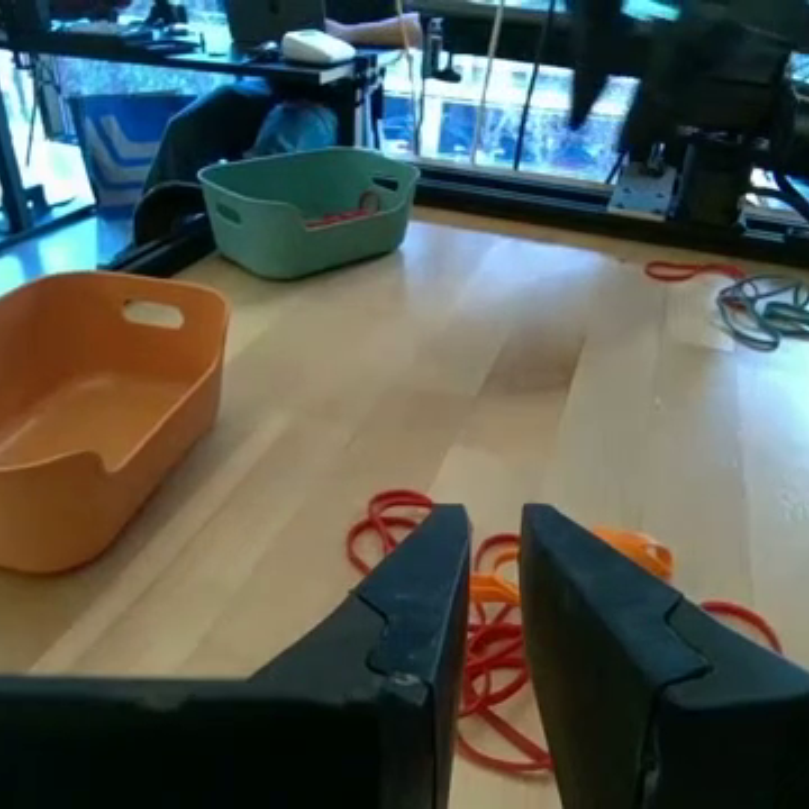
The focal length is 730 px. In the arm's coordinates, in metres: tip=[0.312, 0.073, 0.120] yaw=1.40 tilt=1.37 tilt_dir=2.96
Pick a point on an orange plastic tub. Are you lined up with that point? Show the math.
Orange plastic tub: pixel (34, 416)
Spot straight below the gripper: below the picture
Error right in the picture ≈ -0.188 m
Error up in the picture ≈ 0.210 m
Picture right, in the arm's axes = (cos(yaw), sin(yaw)) = (cos(1.40), sin(1.40)) = (0.170, 0.985)
Picture up, in the arm's axes = (-sin(yaw), cos(yaw)) = (-0.985, 0.170)
Move = error right × picture right + error up × picture up = -0.188 × (0.170, 0.985) + 0.210 × (-0.985, 0.170) = (-0.239, -0.149) m
Goal = tip + move = (0.312, 0.073) + (-0.239, -0.149) = (0.073, -0.076) m
Distance to move = √((-0.239)² + (-0.149)²) = 0.282 m
Lined up (within 0.02 m)? 0.282 ≥ 0.02, so no
